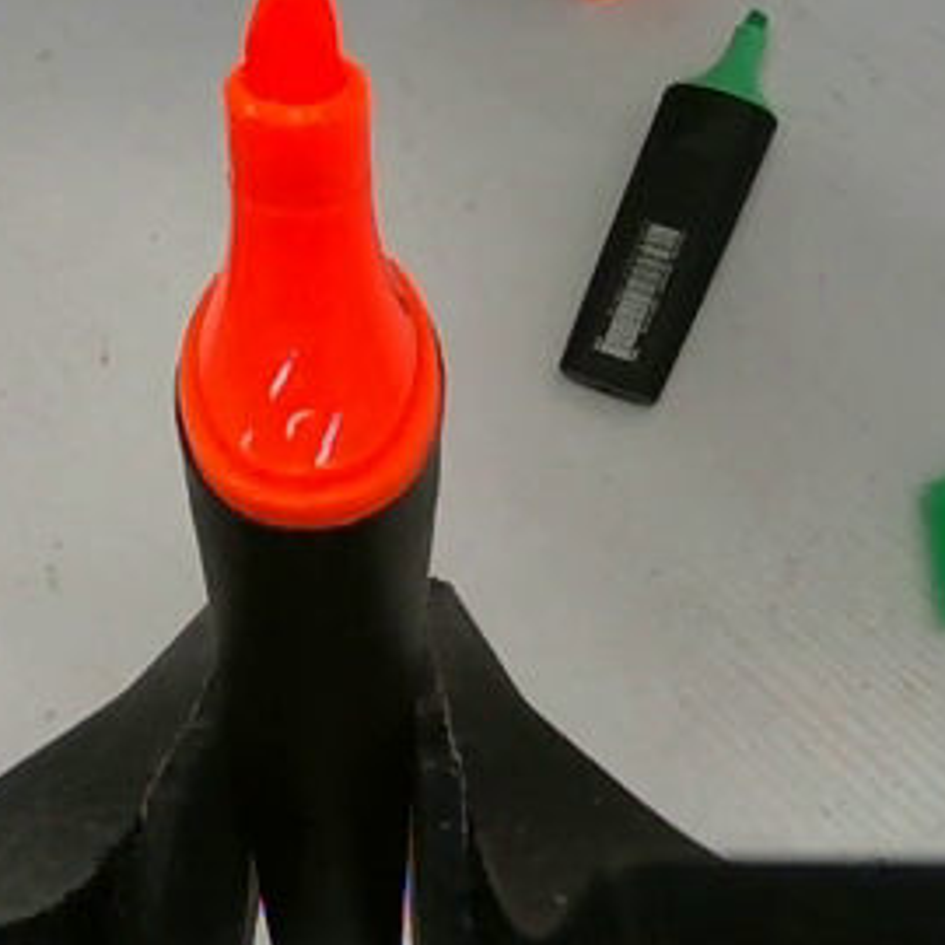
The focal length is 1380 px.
More than 0.053 m wide: is that true of the green marker at (715, 124)? (yes/no) no
Compute the depth of the green marker at (715, 124) in camera coordinates. Tell me briefly. Seen from the camera, the green marker at (715, 124) lies at a depth of 0.31 m.
how far between the orange marker at (309, 386) and the green marker at (715, 124)
Tell me briefly. Going straight from the orange marker at (309, 386) to the green marker at (715, 124) covers 0.26 m.
